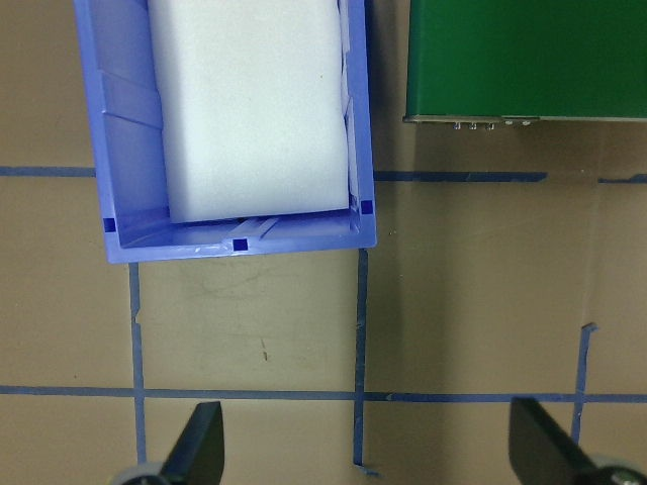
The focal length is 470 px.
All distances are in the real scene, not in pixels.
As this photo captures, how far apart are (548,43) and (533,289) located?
9.50 inches

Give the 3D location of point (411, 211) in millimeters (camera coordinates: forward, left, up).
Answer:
(482, -87, 32)

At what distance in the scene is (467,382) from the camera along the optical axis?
1.678ft

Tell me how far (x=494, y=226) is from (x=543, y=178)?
0.222ft

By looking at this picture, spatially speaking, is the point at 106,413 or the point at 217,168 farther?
the point at 106,413

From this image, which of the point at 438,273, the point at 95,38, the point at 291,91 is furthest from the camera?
the point at 438,273

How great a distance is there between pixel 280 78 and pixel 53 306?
1.136ft

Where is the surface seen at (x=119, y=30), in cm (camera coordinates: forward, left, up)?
(37.0, 16.5, 16.8)

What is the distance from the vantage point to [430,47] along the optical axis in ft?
1.272

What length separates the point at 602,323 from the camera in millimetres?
498

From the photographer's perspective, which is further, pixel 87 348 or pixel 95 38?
pixel 87 348

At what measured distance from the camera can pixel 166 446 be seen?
532 millimetres

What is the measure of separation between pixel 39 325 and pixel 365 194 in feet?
1.316

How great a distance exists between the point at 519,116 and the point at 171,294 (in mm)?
383

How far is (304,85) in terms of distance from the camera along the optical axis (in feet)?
1.405

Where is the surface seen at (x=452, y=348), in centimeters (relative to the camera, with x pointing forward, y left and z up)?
(50.5, -13.5, -11.4)

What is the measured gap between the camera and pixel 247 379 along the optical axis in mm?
517

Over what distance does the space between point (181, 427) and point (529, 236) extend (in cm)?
43.3

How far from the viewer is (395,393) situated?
0.515 metres

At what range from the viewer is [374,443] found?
526 mm

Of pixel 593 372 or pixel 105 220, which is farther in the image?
pixel 593 372

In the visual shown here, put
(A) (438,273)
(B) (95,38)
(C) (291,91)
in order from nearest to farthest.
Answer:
(B) (95,38) → (C) (291,91) → (A) (438,273)

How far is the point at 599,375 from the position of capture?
507 millimetres
